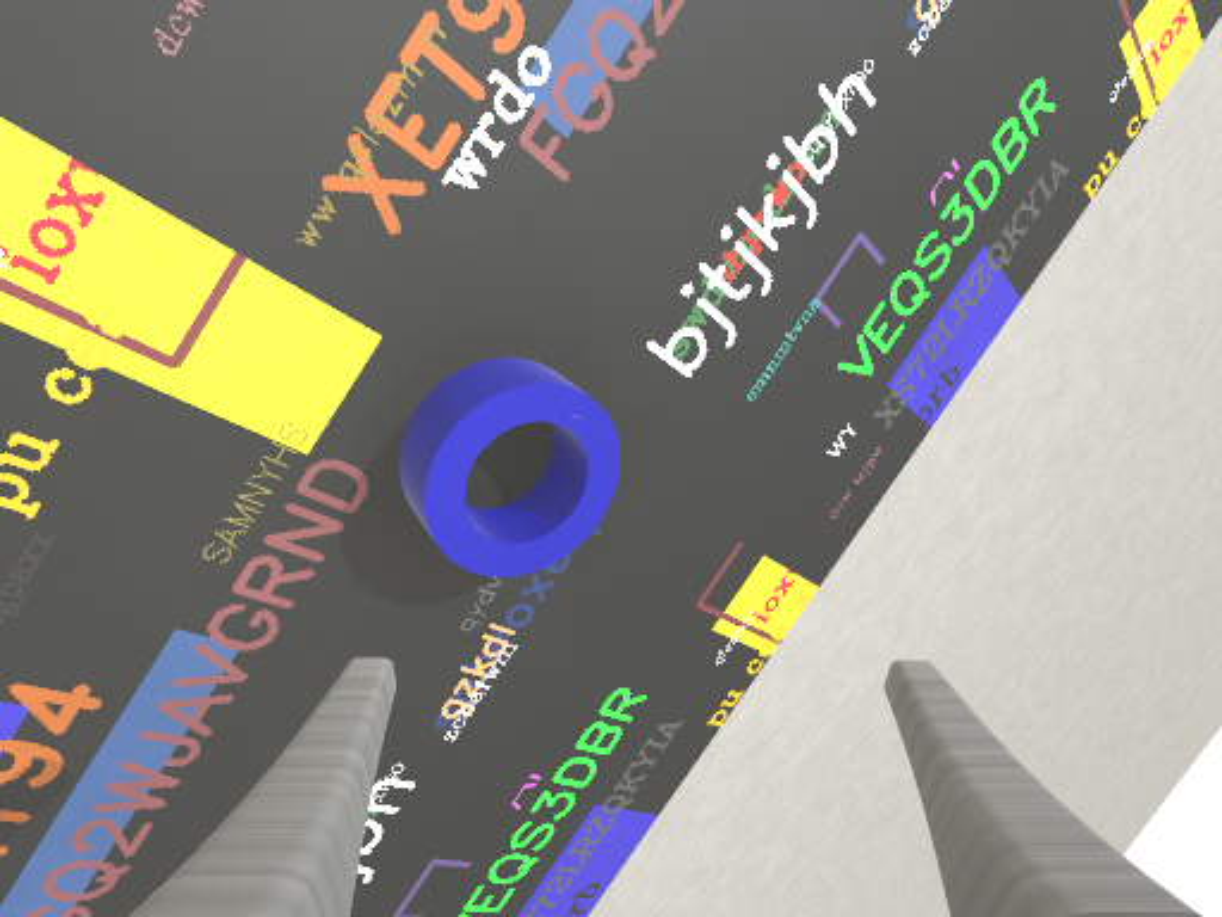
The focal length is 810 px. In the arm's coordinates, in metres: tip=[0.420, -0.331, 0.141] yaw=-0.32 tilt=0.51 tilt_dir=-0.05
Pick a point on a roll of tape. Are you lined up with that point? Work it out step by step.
Roll of tape: at (538, 512)
Spot straight below the gripper: (456, 459)
Gap right in the picture: about 0.017 m
Gap up in the picture: about -0.014 m
Picture right, in the arm's axes = (cos(yaw), sin(yaw)) = (cos(-0.32), sin(-0.32)) = (0.949, -0.315)
Picture up, in the arm's axes = (-sin(yaw), cos(yaw)) = (0.315, 0.949)
Move = gap right * picture right + gap up * picture up = 0.017 * (0.949, -0.315) + (-0.014) * (0.315, 0.949) = (0.012, -0.019) m
New position = tip + move = (0.420, -0.331) + (0.012, -0.019) = (0.432, -0.350) m
Length of the move = sqrt(0.012^2 + (-0.019)^2) = 0.022 m
Lined up (within 0.02 m)? 0.022 >= 0.02, so no
